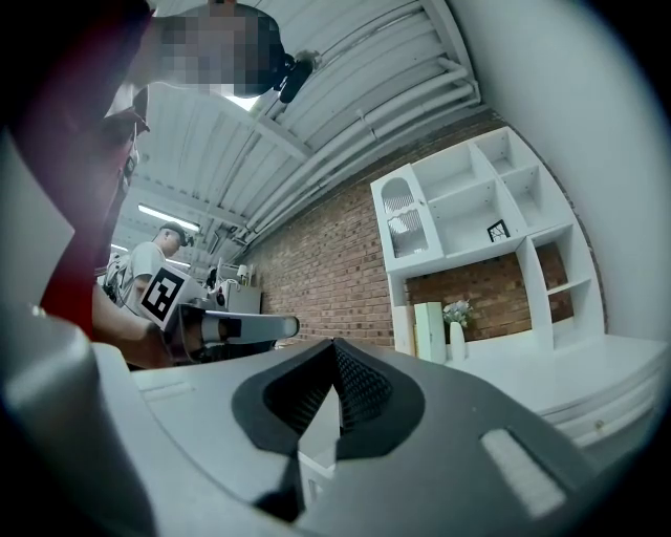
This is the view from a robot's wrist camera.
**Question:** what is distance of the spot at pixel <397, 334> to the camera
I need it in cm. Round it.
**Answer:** 70 cm.

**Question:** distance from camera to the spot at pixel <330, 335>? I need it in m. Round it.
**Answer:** 1.36 m.

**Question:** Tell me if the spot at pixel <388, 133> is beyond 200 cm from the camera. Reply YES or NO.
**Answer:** NO.

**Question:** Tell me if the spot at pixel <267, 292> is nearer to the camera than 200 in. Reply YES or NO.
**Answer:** YES.

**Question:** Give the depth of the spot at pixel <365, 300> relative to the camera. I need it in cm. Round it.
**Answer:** 123 cm.

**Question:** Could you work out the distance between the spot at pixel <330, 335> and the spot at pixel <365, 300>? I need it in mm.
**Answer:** 471 mm.

